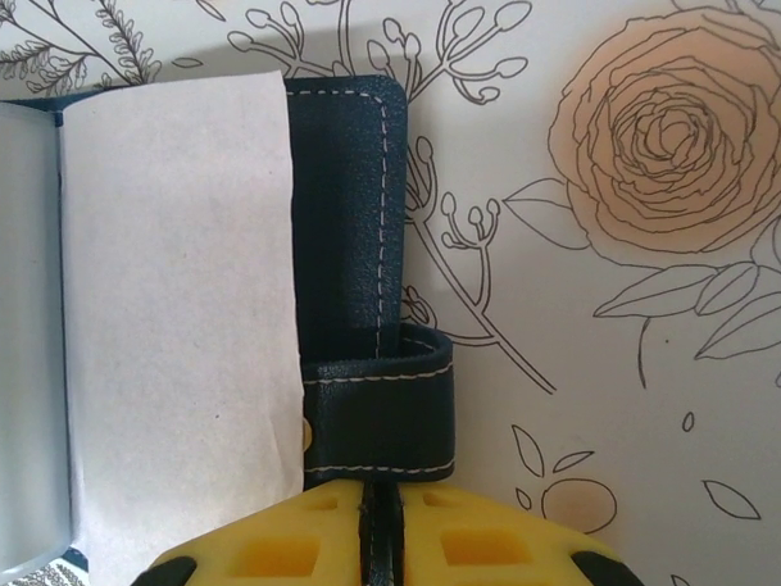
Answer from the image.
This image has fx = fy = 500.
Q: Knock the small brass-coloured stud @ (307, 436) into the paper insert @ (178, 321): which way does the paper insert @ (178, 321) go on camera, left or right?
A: Left.
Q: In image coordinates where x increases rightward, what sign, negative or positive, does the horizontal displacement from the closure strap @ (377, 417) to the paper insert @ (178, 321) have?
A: Negative.
